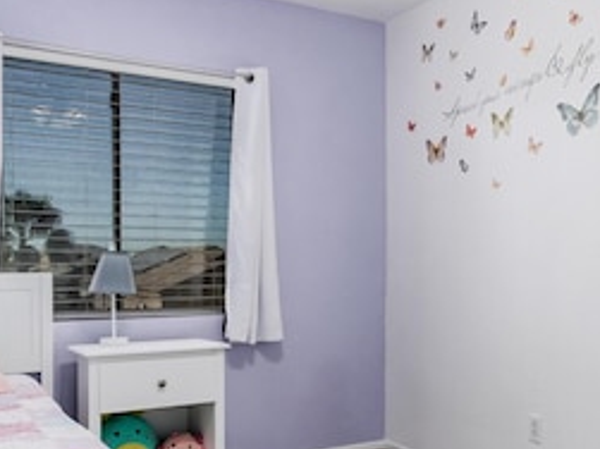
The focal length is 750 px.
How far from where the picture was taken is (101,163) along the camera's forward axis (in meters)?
3.57

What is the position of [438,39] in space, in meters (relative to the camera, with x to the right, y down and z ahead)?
(0.70, -0.92, 3.75)

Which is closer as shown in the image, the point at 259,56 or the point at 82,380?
the point at 82,380

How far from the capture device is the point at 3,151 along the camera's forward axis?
11.1 feet

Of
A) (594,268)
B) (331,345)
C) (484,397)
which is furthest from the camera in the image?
(331,345)

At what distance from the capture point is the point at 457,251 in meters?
3.58

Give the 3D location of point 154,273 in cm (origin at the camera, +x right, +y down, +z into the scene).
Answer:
(-68, 24, 366)

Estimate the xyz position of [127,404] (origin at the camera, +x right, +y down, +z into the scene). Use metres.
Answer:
(-0.69, 0.74, 3.11)

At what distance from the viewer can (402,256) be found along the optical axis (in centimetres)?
400

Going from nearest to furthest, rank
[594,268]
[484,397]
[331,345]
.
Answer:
[594,268], [484,397], [331,345]

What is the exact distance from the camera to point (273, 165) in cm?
387

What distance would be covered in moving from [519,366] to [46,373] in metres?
2.00

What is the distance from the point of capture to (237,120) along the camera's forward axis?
12.4 ft

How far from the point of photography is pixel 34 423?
6.72ft

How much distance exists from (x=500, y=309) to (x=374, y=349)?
998 millimetres

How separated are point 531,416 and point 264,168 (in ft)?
5.66

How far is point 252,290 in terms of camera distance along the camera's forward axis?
3670 millimetres

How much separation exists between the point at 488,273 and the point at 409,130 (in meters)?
0.97

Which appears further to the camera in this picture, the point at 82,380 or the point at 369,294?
the point at 369,294

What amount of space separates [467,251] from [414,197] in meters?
0.52

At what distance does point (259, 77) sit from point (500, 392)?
1.89m

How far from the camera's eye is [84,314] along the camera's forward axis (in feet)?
11.4
